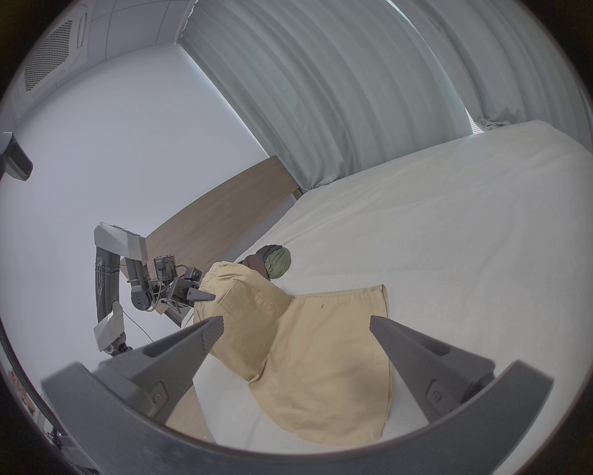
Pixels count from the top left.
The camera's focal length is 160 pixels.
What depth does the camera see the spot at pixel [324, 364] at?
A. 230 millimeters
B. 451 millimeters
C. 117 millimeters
A.
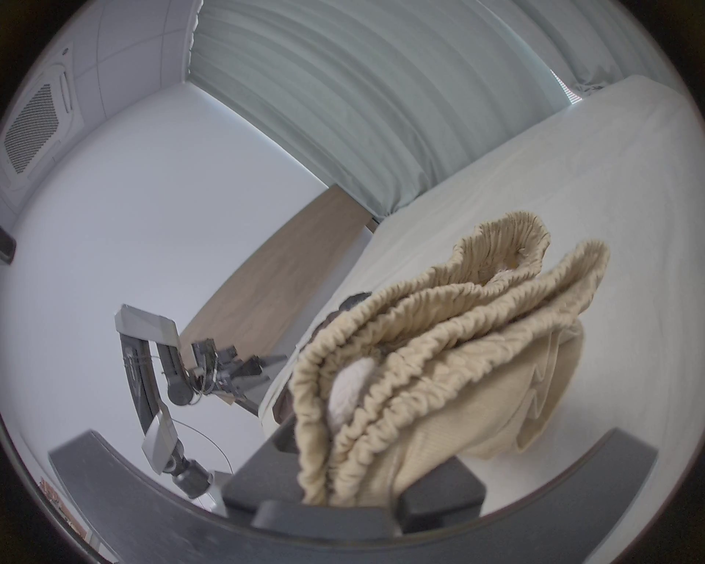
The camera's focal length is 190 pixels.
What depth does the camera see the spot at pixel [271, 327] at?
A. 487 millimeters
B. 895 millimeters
B.
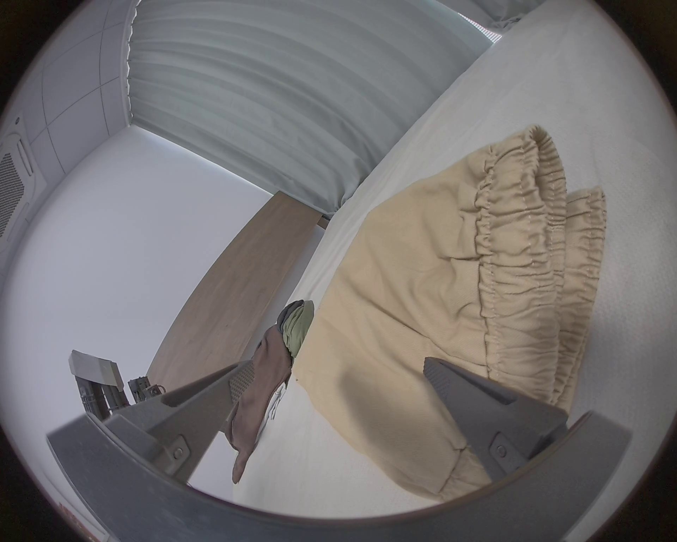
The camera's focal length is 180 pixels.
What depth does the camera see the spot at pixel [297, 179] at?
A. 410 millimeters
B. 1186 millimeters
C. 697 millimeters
B.
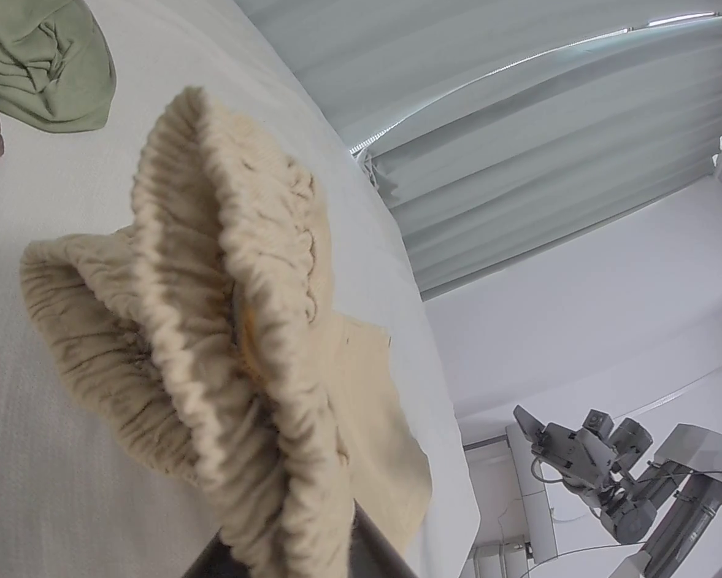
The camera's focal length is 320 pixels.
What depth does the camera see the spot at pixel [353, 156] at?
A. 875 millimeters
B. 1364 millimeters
B.
